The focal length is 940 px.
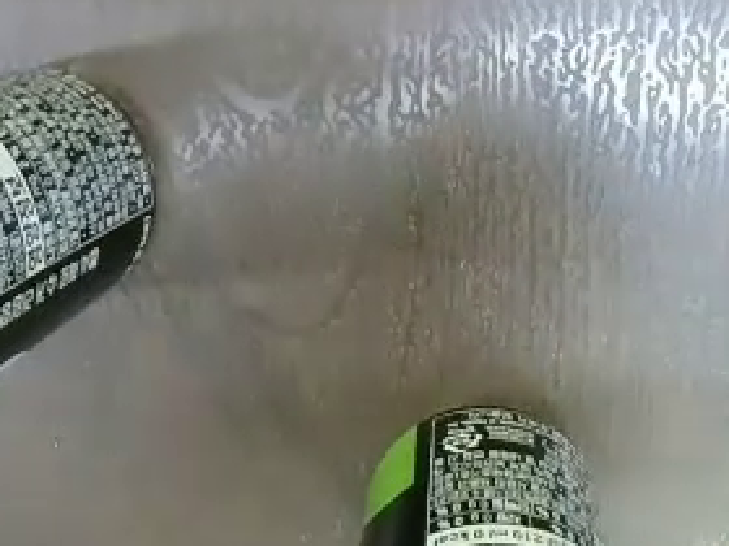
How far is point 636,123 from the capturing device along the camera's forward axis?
186 millimetres

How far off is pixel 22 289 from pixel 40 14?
8.3 centimetres

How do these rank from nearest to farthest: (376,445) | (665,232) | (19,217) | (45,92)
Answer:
(19,217) → (45,92) → (665,232) → (376,445)

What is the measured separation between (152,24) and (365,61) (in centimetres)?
4.6

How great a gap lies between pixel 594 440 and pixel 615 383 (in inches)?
0.59

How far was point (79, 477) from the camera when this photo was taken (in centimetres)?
22.5

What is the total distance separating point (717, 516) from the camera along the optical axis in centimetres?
20.8

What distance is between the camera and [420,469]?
0.16 meters

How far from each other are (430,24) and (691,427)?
107 mm

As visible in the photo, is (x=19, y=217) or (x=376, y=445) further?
(x=376, y=445)

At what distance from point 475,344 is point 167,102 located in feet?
0.28

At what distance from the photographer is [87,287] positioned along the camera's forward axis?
17.0 centimetres

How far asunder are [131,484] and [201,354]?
4.1 centimetres

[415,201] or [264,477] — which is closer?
[415,201]

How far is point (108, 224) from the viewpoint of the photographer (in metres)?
0.17

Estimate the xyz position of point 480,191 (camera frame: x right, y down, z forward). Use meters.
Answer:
(0.024, -0.017, 0.194)

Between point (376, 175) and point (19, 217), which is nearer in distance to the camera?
point (19, 217)

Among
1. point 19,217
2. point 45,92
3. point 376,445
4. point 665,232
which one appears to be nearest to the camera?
point 19,217

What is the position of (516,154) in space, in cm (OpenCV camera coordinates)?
(3.1, -2.5, 19.1)

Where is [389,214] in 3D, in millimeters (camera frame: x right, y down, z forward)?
(5, -12, 197)

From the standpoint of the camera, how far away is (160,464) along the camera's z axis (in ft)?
0.72

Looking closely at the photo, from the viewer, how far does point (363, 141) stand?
0.635ft

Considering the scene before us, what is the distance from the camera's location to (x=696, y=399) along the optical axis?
7.90 inches
